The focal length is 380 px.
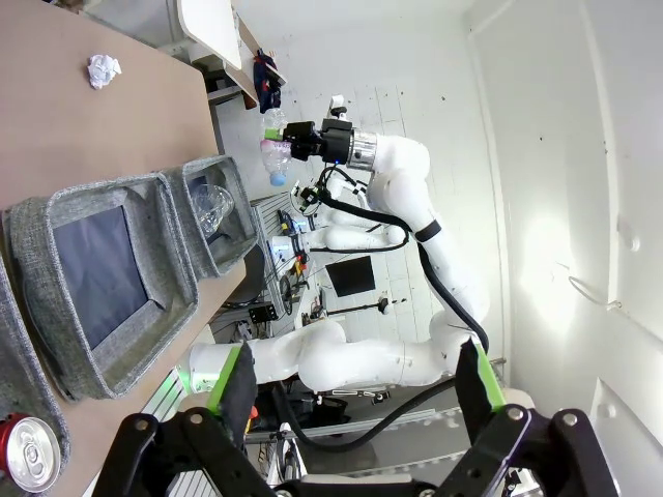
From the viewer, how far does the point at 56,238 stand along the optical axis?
35.6 cm

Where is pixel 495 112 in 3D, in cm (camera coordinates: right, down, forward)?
(140.4, -123.8, 291.0)

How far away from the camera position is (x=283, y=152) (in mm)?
735

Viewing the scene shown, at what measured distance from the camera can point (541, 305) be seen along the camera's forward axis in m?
2.763

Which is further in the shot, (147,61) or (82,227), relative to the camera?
(147,61)

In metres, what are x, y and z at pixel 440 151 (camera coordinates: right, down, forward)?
(0.970, -0.937, 3.251)

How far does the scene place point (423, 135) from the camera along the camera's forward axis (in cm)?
323.0

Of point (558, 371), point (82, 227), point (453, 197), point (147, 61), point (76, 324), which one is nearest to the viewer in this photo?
point (76, 324)

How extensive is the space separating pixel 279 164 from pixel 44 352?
1.826 feet

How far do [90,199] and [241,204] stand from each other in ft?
1.564

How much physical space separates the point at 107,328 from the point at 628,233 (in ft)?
7.270

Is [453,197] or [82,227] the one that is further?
[453,197]

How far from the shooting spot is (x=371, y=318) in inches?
144.43

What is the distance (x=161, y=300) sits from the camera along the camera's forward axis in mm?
561

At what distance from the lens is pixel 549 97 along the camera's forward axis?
2.045 meters

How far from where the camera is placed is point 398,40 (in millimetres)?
3012

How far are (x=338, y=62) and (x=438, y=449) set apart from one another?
3587mm

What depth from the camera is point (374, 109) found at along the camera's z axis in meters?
3.203

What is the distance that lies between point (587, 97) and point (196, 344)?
222.9 centimetres

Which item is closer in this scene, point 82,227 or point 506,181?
point 82,227

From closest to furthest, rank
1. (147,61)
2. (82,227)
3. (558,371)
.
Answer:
(82,227), (147,61), (558,371)

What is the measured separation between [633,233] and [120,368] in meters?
2.177

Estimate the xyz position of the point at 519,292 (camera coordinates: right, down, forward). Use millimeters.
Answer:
(1696, 346, 3156)
